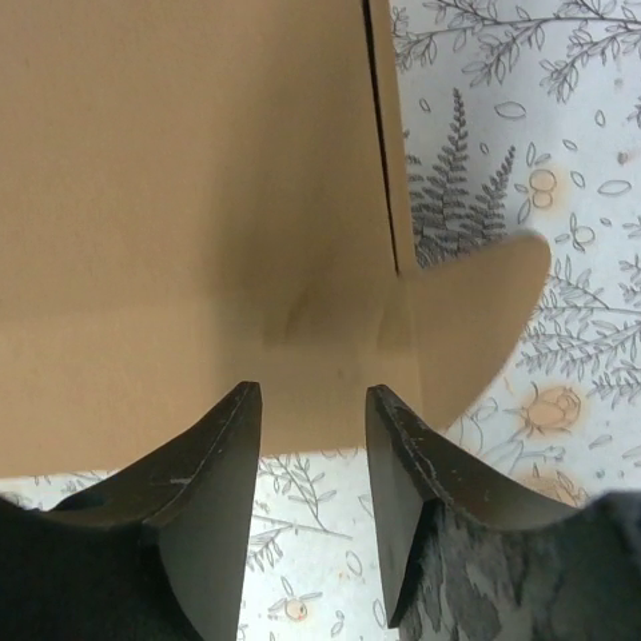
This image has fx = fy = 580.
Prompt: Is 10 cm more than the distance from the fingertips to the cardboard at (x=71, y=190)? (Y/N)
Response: Y

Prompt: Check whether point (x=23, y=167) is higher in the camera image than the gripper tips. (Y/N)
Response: Y

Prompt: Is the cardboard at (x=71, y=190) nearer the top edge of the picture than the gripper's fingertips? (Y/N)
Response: Y

